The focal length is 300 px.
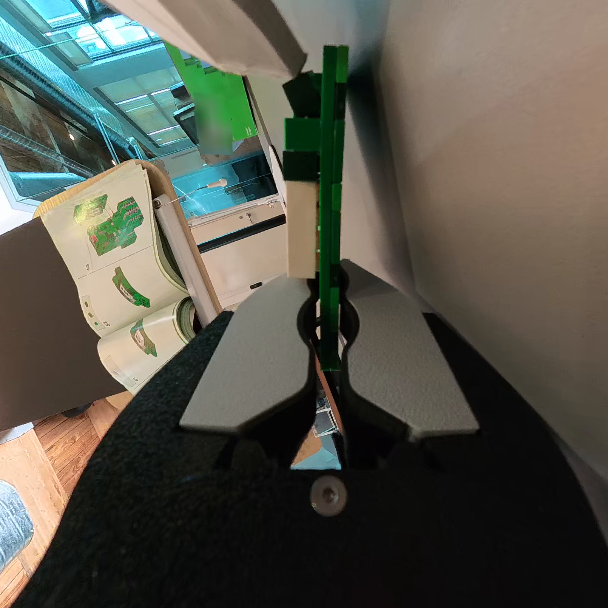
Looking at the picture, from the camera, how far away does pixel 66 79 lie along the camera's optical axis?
14.767 feet

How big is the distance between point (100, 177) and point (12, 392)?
1.261 feet

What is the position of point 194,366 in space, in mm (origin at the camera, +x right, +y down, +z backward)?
(-27, 15, -80)

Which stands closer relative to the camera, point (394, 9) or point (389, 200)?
point (394, 9)

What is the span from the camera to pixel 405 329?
0.289 ft

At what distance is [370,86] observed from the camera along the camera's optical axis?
0.082 meters

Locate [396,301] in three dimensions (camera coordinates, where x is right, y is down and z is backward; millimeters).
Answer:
(31, -1, -99)

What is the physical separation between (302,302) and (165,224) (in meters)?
0.371

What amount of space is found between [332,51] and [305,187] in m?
0.034

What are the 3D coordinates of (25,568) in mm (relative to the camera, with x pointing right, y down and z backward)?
(-2145, 2020, -2665)

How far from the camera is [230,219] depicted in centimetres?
379.7

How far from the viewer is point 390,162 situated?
0.288 ft

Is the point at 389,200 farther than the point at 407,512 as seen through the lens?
Yes

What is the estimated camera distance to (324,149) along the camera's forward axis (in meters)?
0.081

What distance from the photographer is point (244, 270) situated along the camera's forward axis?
3881mm

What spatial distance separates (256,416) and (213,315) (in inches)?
14.90

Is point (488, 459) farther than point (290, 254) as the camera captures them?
No

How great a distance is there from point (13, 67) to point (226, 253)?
3.250m

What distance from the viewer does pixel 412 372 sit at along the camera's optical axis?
0.076m

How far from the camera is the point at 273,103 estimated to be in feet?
0.837
